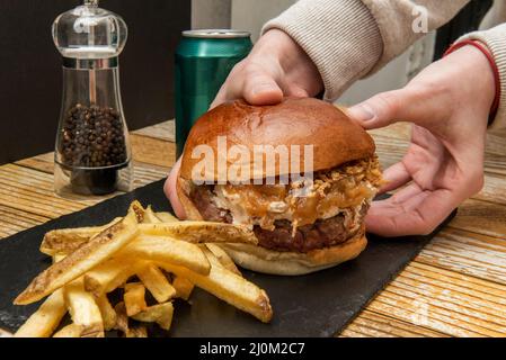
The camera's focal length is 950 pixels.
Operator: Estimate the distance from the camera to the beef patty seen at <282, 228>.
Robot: Looks like 0.616 m.
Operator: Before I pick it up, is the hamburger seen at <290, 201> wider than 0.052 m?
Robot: Yes
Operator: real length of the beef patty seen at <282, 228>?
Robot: Estimated 0.107 m.
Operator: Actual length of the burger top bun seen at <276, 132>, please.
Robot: 0.118 m, roughly.
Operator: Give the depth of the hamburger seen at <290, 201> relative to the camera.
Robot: It's about 0.603 m away.
